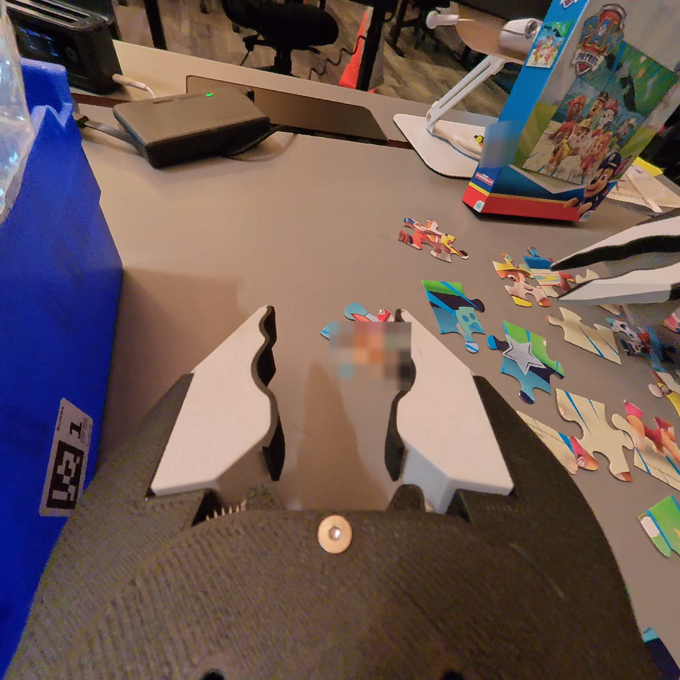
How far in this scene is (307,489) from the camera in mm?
151

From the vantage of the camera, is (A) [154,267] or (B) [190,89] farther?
(B) [190,89]

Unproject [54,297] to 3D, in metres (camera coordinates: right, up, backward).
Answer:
(-0.104, 0.016, -0.104)

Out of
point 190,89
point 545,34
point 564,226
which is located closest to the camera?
point 545,34

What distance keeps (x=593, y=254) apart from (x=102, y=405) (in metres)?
0.38

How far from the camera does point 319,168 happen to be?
1.052ft

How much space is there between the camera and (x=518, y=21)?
259 mm

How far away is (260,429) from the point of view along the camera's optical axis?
0.241 ft

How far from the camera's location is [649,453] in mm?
215

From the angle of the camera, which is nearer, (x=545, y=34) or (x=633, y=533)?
(x=633, y=533)

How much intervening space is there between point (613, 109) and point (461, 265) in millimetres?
218

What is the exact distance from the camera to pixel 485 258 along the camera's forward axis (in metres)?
0.30

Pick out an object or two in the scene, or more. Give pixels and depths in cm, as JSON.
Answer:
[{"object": "puzzle box", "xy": [588, 129], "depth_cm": 29.3}, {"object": "grey table", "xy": [257, 220], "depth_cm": 25.2}, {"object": "blue bin", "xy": [47, 294], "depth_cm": 10.0}]

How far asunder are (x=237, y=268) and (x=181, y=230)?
0.06 meters

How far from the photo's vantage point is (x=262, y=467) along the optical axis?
0.07 metres

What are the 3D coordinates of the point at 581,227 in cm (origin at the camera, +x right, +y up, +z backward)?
(33.4, 15.6, -39.5)

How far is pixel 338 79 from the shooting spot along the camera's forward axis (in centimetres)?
239.8

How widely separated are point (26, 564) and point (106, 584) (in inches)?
2.70
